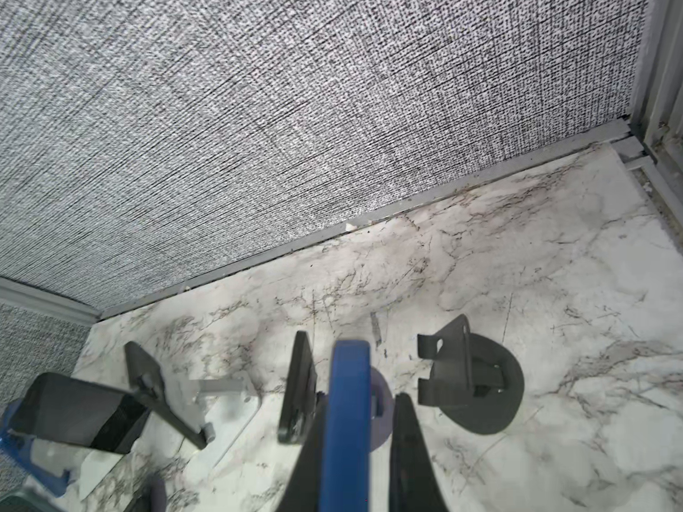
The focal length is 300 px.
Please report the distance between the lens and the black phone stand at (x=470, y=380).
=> 20 cm
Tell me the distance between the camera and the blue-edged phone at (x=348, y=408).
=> 6 cm
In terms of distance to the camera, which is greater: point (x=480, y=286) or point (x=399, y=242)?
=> point (x=399, y=242)
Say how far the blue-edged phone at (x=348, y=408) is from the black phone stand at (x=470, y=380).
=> 17 cm
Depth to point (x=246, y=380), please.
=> 43 cm
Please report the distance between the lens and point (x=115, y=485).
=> 50 cm
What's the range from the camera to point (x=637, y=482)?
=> 22 cm
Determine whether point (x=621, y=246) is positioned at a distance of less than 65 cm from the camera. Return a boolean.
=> true
